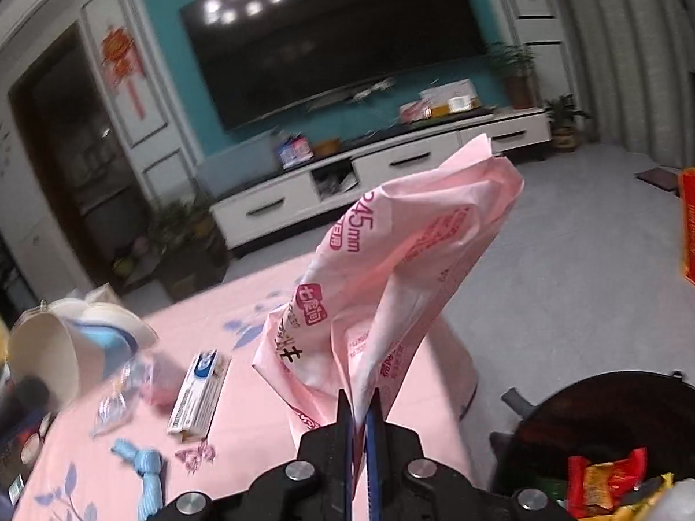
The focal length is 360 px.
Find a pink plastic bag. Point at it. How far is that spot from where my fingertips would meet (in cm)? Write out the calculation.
Where the fingertips would meet: pixel (364, 408), depth ≈ 12.9 cm
Pink plastic bag: pixel (389, 264), depth ≈ 11.0 cm
Forward = object depth - fingertip depth = 11.0 - 12.9 = -1.9 cm
Right of the fingertips ≈ 0.8 cm
Down from the fingertips ≈ -5.1 cm
Total distance = sqrt(forward^2 + right^2 + down^2) = sqrt((-1.9)^2 + 0.8^2 + (-5.1)^2) = 5.5 cm
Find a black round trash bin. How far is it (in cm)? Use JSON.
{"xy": [605, 415], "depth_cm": 26.1}
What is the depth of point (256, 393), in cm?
39.0
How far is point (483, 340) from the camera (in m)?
0.931
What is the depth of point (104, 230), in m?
2.697
